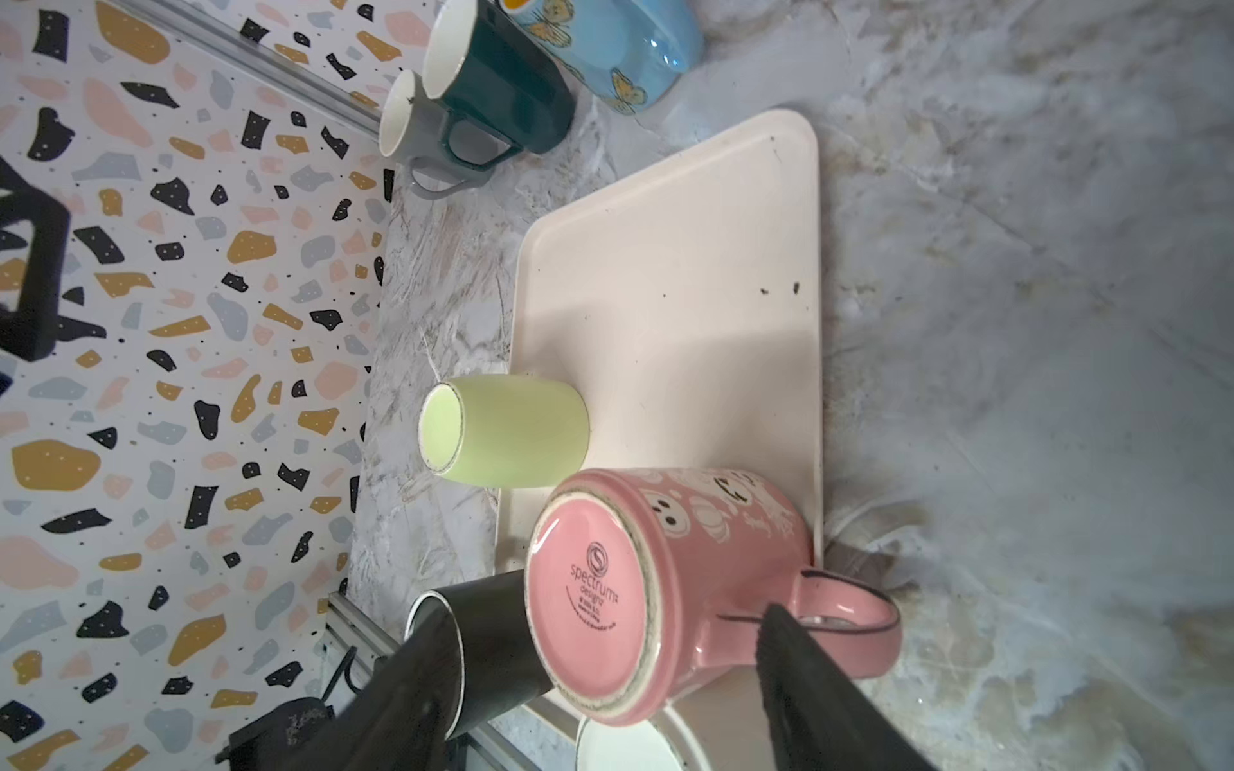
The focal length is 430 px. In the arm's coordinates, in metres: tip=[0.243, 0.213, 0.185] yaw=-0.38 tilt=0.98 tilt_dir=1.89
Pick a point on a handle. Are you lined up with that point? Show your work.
Handle: pixel (846, 614)
Going straight down, the gripper lands at: (840, 548)
Offset right in the picture ≈ 0.013 m
Offset up in the picture ≈ -0.017 m
Picture right, in the arm's axes = (cos(yaw), sin(yaw)) = (cos(-0.38), sin(-0.38)) = (0.929, -0.371)
Picture up, in the arm's axes = (-sin(yaw), cos(yaw)) = (0.371, 0.929)
Move = offset right * picture right + offset up * picture up = 0.013 * (0.929, -0.371) + (-0.017) * (0.371, 0.929) = (0.006, -0.021) m
New position = tip + move = (0.243, 0.213) + (0.006, -0.021) = (0.249, 0.192) m
Distance to move = sqrt(0.006^2 + (-0.021)^2) = 0.022 m
Lined up (within 0.02 m)? 0.022 >= 0.02, so no
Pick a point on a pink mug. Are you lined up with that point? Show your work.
Pink mug: pixel (666, 552)
Going straight down, the gripper lands at: (840, 548)
Offset right in the picture ≈ -0.019 m
Offset up in the picture ≈ 0.007 m
Picture right, in the arm's axes = (cos(yaw), sin(yaw)) = (cos(-0.38), sin(-0.38)) = (0.929, -0.371)
Picture up, in the arm's axes = (-sin(yaw), cos(yaw)) = (0.371, 0.929)
Move = offset right * picture right + offset up * picture up = -0.019 * (0.929, -0.371) + 0.007 * (0.371, 0.929) = (-0.015, 0.014) m
New position = tip + move = (0.243, 0.213) + (-0.015, 0.014) = (0.228, 0.227) m
Distance to move = sqrt((-0.015)^2 + 0.014^2) = 0.021 m
Lined up (within 0.02 m)? 0.021 >= 0.02, so no
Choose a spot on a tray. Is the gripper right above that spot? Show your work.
Tray: pixel (666, 282)
Going straight down, the gripper lands at: (840, 548)
Offset right in the picture ≈ -0.093 m
Offset up in the picture ≈ 0.159 m
Picture right, in the arm's axes = (cos(yaw), sin(yaw)) = (cos(-0.38), sin(-0.38)) = (0.929, -0.371)
Picture up, in the arm's axes = (-sin(yaw), cos(yaw)) = (0.371, 0.929)
Move = offset right * picture right + offset up * picture up = -0.093 * (0.929, -0.371) + 0.159 * (0.371, 0.929) = (-0.027, 0.182) m
New position = tip + move = (0.243, 0.213) + (-0.027, 0.182) = (0.216, 0.395) m
Distance to move = sqrt((-0.027)^2 + 0.182^2) = 0.184 m
Lined up (within 0.02 m)? 0.184 >= 0.02, so no
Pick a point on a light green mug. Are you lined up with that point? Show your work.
Light green mug: pixel (503, 426)
Going straight down, the gripper lands at: (840, 548)
Offset right in the picture ≈ -0.173 m
Offset up in the picture ≈ 0.064 m
Picture right, in the arm's axes = (cos(yaw), sin(yaw)) = (cos(-0.38), sin(-0.38)) = (0.929, -0.371)
Picture up, in the arm's axes = (-sin(yaw), cos(yaw)) = (0.371, 0.929)
Move = offset right * picture right + offset up * picture up = -0.173 * (0.929, -0.371) + 0.064 * (0.371, 0.929) = (-0.137, 0.124) m
New position = tip + move = (0.243, 0.213) + (-0.137, 0.124) = (0.106, 0.337) m
Distance to move = sqrt((-0.137)^2 + 0.124^2) = 0.185 m
Lined up (within 0.02 m)? 0.185 >= 0.02, so no
